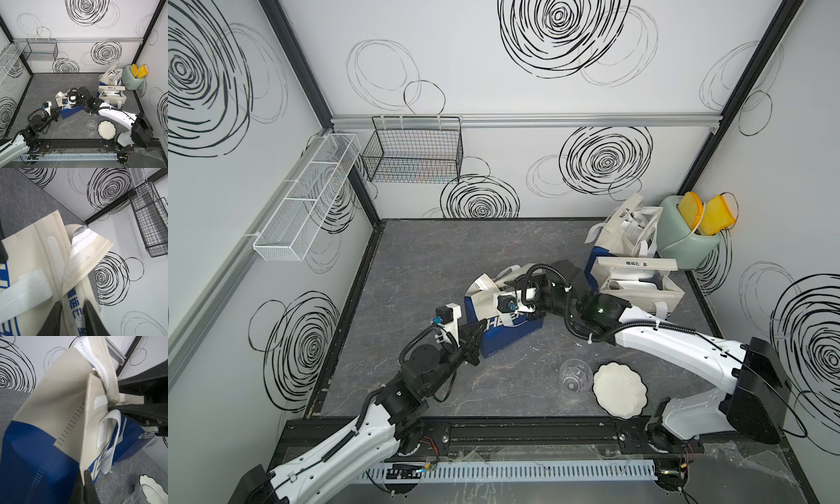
**At what distance from the camera does the white hook-and-loop strip near (56,256) appear (millimetres)? A rough figure will do.**
I'd estimate 92mm.

**Shift the hand to face the white handle near (19,291): how much over and up or down (millimetres)? A rough figure will do.**
Correction is 57mm left and 8mm up.

**What's the horizontal offset of the white hook-and-loop strip near (56,256) from the tool tip in this view (millimetres)? A rough figure will do.**
Should be 17mm left.

**Compute the up-down displacement of the white hook-and-loop strip near (56,256) from the gripper's pointing axis in the tool frame. I need it in millimetres. A rough figure will do.**
Nudge it 43mm up.

**How much approach distance remains between the fingertips and the white handle near (19,291) (millimetres)? A rough figure will do.**
8mm from the fingertips.

